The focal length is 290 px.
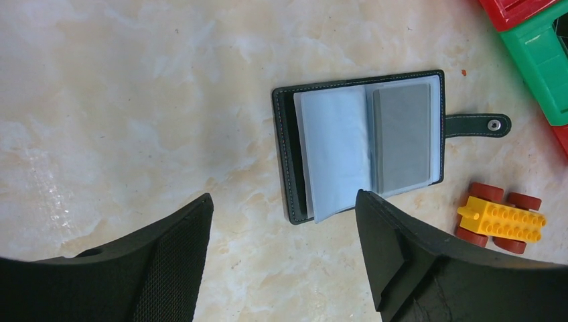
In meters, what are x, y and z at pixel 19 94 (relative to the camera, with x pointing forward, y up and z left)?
(0.158, 0.036, 0.148)

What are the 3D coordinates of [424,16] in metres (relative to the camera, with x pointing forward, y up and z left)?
(0.240, 0.121, -0.114)

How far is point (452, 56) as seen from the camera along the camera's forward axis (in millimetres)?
258

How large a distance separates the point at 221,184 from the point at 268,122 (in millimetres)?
56

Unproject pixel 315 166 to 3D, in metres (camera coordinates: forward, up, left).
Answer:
(0.211, -0.004, -0.020)

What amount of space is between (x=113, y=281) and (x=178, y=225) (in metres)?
0.037

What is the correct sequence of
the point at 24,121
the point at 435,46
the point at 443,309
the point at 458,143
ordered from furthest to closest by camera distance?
the point at 458,143, the point at 435,46, the point at 24,121, the point at 443,309

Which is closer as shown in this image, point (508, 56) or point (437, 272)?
point (437, 272)

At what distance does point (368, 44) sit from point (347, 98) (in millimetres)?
48

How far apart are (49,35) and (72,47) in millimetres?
11

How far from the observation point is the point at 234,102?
199 mm

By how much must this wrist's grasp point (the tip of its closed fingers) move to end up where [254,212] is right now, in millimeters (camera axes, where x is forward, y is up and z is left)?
(69, -20, 26)

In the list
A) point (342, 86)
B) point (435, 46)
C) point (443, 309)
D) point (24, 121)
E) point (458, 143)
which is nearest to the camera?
point (443, 309)

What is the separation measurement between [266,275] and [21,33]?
0.714ft

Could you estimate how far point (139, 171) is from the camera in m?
0.186

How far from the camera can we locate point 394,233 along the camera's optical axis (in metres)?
0.099

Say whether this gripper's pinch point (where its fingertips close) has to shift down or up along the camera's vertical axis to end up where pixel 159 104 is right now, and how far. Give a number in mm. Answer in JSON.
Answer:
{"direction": "up", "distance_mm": 55}

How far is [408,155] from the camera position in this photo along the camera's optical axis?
0.806ft

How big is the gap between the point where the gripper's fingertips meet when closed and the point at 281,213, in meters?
0.081

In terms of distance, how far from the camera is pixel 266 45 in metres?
0.199

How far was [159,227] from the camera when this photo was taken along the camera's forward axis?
0.316 feet

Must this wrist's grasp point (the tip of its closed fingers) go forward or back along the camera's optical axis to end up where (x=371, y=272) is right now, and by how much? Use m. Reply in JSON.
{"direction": "back", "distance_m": 0.024}

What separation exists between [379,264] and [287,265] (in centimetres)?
13.5

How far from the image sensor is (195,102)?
19.0 cm

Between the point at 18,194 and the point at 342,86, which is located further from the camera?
the point at 342,86

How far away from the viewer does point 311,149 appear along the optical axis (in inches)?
8.18

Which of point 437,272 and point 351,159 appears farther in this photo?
point 351,159
